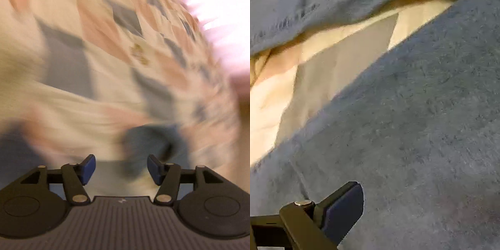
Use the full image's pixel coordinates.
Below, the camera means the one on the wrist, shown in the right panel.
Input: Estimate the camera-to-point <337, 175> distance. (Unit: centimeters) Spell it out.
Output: twenty-eight centimetres
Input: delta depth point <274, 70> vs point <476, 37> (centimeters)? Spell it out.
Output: sixteen centimetres
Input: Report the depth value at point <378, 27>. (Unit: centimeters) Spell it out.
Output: twenty-seven centimetres
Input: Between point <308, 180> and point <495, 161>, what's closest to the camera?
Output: point <495, 161>
